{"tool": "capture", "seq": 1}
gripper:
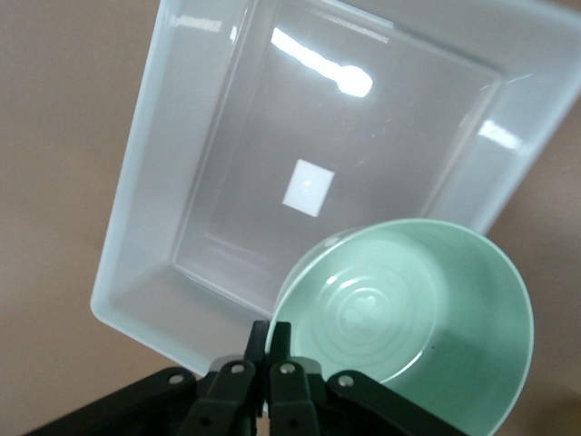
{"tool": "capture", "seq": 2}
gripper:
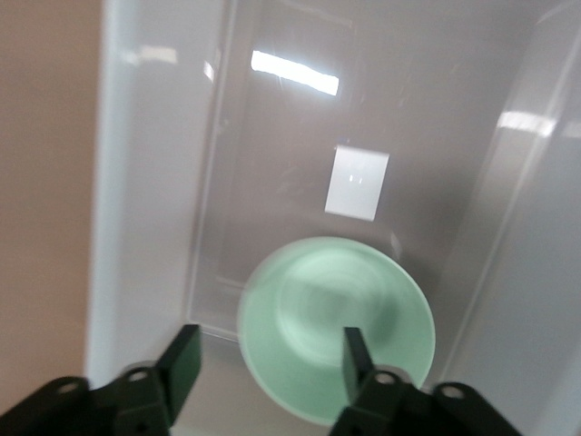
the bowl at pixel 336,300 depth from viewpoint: 266 millimetres.
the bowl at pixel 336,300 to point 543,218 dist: 151 millimetres.
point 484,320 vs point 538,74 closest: Point 538,74.
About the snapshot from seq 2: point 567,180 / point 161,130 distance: 252 millimetres.
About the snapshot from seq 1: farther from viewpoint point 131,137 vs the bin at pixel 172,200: The bin at pixel 172,200.
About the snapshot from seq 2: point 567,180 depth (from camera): 222 millimetres.
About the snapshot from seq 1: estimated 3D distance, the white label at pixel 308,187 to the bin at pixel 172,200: 132 millimetres.
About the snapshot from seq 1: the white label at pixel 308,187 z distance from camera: 331 millimetres.
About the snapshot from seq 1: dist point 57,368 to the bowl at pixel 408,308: 509 millimetres.
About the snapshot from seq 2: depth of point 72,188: 274 millimetres.
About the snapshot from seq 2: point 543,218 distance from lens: 230 millimetres.
